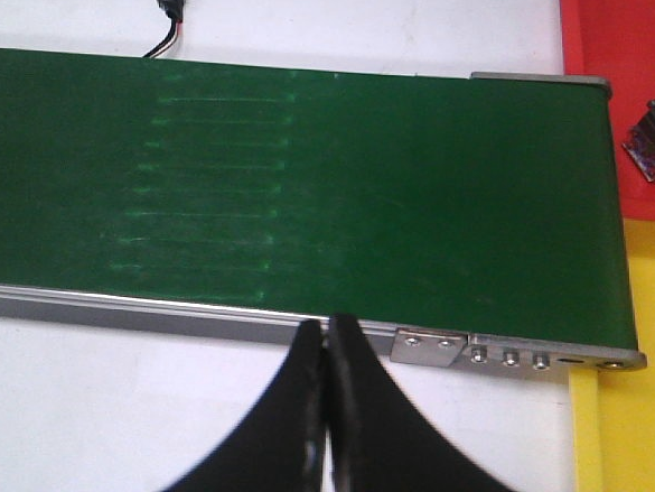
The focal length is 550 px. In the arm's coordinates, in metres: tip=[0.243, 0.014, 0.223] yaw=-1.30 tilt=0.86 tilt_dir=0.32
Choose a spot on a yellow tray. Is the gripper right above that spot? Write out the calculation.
Yellow tray: at (632, 401)
Spot straight below the gripper: (359, 439)
Offset right in the image ≈ 0.149 m
Offset up in the image ≈ 0.024 m
Image right, in the arm's axes = (cos(yaw), sin(yaw)) = (cos(-1.30), sin(-1.30)) = (0.267, -0.964)
Image up, in the arm's axes = (-sin(yaw), cos(yaw)) = (0.964, 0.267)
Move = offset right × image right + offset up × image up = 0.149 × (0.267, -0.964) + 0.024 × (0.964, 0.267) = (0.063, -0.137) m
Target = tip + move = (0.243, 0.014) + (0.063, -0.137) = (0.306, -0.123) m
Length of the move = √(0.063² + (-0.137)²) = 0.151 m
Lined up (within 0.02 m)? 0.151 ≥ 0.02, so no
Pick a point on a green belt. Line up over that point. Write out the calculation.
Green belt: at (307, 178)
Spot straight below the gripper: (359, 439)
Offset right in the image ≈ -0.022 m
Offset up in the image ≈ 0.129 m
Image right, in the arm's axes = (cos(yaw), sin(yaw)) = (cos(-1.30), sin(-1.30)) = (0.267, -0.964)
Image up, in the arm's axes = (-sin(yaw), cos(yaw)) = (0.964, 0.267)
Move = offset right × image right + offset up × image up = -0.022 × (0.267, -0.964) + 0.129 × (0.964, 0.267) = (0.118, 0.056) m
Target = tip + move = (0.243, 0.014) + (0.118, 0.056) = (0.361, 0.070) m
Length of the move = √(0.118² + 0.056²) = 0.131 m
Lined up already (within 0.02 m)? 0.131 ≥ 0.02, so no
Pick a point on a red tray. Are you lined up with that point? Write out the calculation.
Red tray: at (620, 11)
Spot straight below the gripper: (359, 439)
Offset right in the image ≈ 0.210 m
Offset up in the image ≈ 0.306 m
Image right, in the arm's axes = (cos(yaw), sin(yaw)) = (cos(-1.30), sin(-1.30)) = (0.267, -0.964)
Image up, in the arm's axes = (-sin(yaw), cos(yaw)) = (0.964, 0.267)
Move = offset right × image right + offset up × image up = 0.210 × (0.267, -0.964) + 0.306 × (0.964, 0.267) = (0.351, -0.121) m
Target = tip + move = (0.243, 0.014) + (0.351, -0.121) = (0.594, -0.107) m
Length of the move = √(0.351² + (-0.121)²) = 0.371 m
Lined up (within 0.02 m)? 0.371 ≥ 0.02, so no
